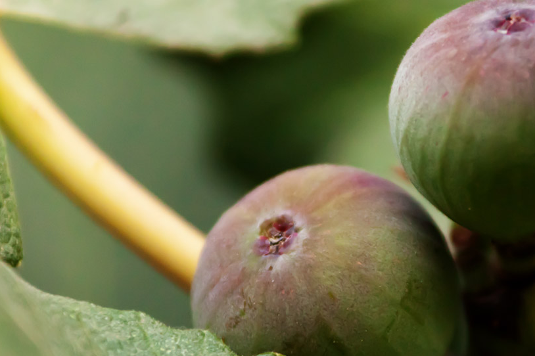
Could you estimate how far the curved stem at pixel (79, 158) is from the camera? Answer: 231mm
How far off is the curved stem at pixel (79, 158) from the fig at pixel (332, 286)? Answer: 71mm
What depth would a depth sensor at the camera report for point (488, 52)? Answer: 169mm
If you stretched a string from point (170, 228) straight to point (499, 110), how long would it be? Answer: 80mm
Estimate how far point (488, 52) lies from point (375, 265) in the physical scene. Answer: 35mm
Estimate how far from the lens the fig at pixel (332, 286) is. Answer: 181mm
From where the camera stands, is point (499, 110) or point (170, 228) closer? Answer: point (499, 110)
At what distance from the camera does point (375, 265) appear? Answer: 182mm
